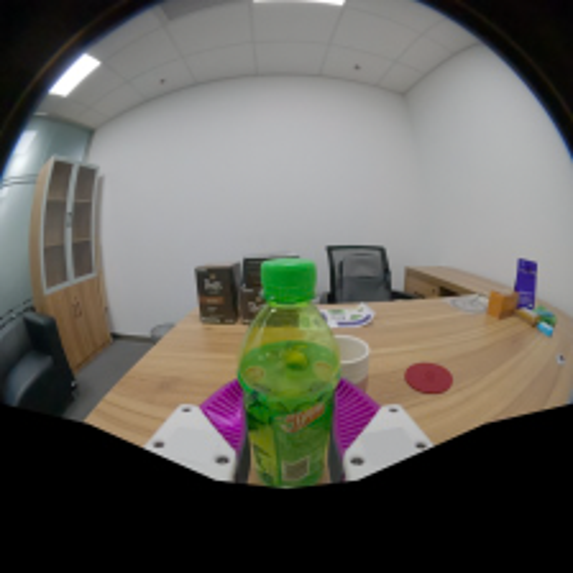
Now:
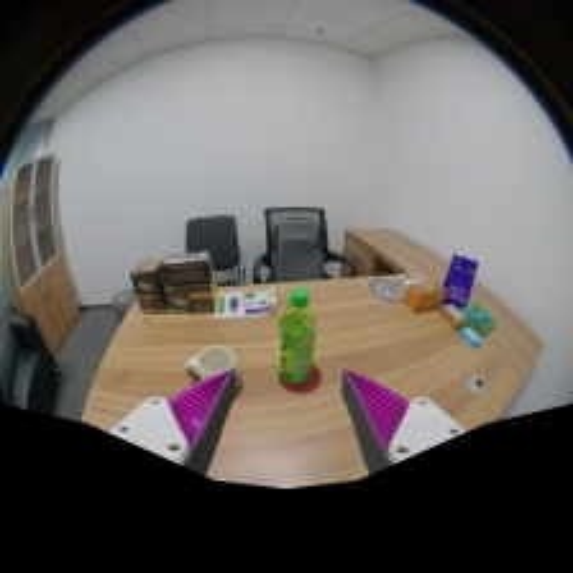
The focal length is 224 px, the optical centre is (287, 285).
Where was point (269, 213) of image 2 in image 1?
[331, 251]
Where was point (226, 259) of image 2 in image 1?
hidden
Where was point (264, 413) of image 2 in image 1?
hidden
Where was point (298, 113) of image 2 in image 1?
[349, 154]
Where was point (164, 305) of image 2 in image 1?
[234, 314]
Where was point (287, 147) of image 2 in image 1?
[342, 187]
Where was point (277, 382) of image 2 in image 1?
[406, 386]
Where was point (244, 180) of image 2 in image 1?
[301, 220]
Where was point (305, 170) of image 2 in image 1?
[361, 211]
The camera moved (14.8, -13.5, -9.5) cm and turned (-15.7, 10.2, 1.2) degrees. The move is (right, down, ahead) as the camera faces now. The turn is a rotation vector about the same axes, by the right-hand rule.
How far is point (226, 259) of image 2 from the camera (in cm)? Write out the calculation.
Match in image 1: hidden, so can't triangulate
Estimated depth ≈ 150.1 cm
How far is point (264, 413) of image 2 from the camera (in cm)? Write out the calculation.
Match in image 1: hidden, so can't triangulate
Estimated depth ≈ 36.2 cm
